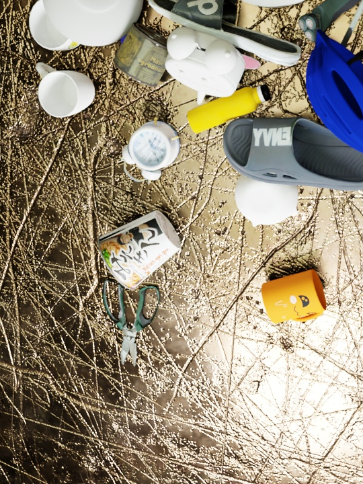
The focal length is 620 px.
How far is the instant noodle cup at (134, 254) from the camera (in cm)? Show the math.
Edges: (106, 266), (176, 231)
Real span ≈ 14.9 cm
Apparent span = √((176 - 106)² + (266 - 231)²) = 78 px
Distance = focal length × real span / apparent span = 620 × 14.9 / 78 = 118.4 cm
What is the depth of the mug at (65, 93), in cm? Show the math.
Edges: (37, 90), (95, 90)
Real span ≈ 10.6 cm
Apparent span = 95 - 37 = 58 px
Distance = focal length × real span / apparent span = 620 × 10.6 / 58 = 113.3 cm
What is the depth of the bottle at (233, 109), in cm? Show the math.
Edges: (188, 123), (269, 91)
Real span ≈ 15.2 cm
Apparent span = √((269 - 188)² + (123 - 91)²) = 87 px
Distance = focal length × real span / apparent span = 620 × 15.2 / 87 = 108.3 cm
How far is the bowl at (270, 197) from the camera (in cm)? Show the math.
Edges: (234, 199), (298, 199)
Real span ≈ 11.3 cm
Apparent span = 298 - 234 = 64 px
Distance = focal length × real span / apparent span = 620 × 11.3 / 64 = 109.5 cm
